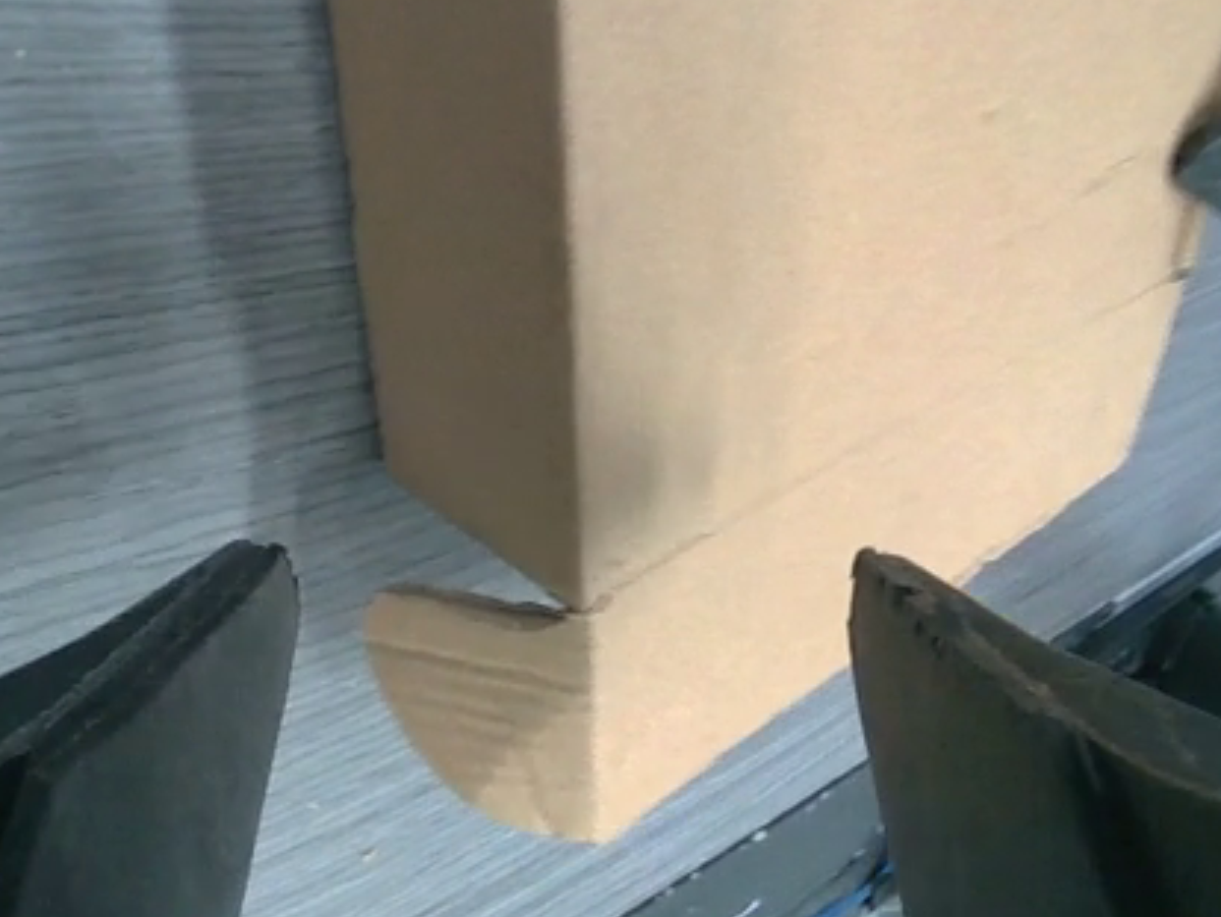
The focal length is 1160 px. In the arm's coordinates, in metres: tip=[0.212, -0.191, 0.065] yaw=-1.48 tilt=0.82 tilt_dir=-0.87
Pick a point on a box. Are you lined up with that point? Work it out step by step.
Box: pixel (800, 190)
Spot straight below the gripper: (509, 535)
Error right in the image ~ 0.042 m
Error up in the image ~ 0.042 m
Image right, in the arm's axes = (cos(yaw), sin(yaw)) = (cos(-1.48), sin(-1.48)) = (0.091, -0.996)
Image up, in the arm's axes = (-sin(yaw), cos(yaw)) = (0.996, 0.091)
Move = error right * image right + error up * image up = 0.042 * (0.091, -0.996) + 0.042 * (0.996, 0.091) = (0.046, -0.038) m
New position = tip + move = (0.212, -0.191) + (0.046, -0.038) = (0.258, -0.229) m
Length of the move = sqrt(0.046**2 + (-0.038)**2) = 0.060 m
Lined up (within 0.02 m)? 0.060 >= 0.02, so no
